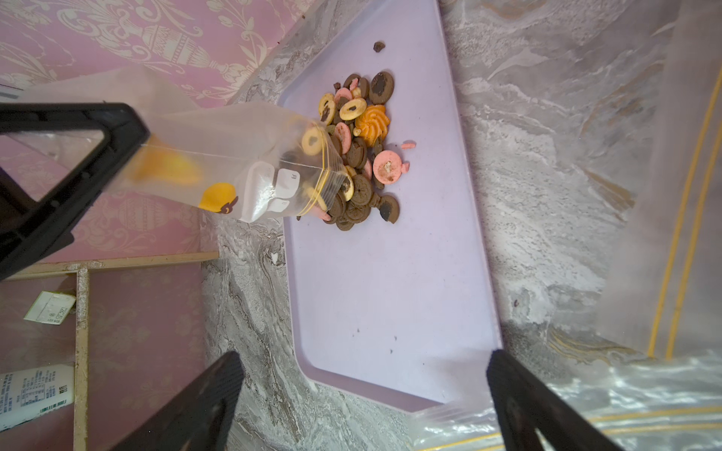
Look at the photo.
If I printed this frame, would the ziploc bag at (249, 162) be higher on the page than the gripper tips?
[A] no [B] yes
B
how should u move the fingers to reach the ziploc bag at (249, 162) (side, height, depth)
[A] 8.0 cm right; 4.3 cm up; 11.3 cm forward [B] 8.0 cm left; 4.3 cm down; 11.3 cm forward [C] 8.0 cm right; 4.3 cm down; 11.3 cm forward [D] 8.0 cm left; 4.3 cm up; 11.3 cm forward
D
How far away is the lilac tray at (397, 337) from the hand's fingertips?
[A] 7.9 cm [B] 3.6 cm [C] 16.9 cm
C
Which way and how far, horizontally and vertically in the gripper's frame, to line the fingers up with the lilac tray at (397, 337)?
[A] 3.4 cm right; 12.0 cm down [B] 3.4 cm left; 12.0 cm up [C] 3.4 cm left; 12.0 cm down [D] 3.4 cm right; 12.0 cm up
A
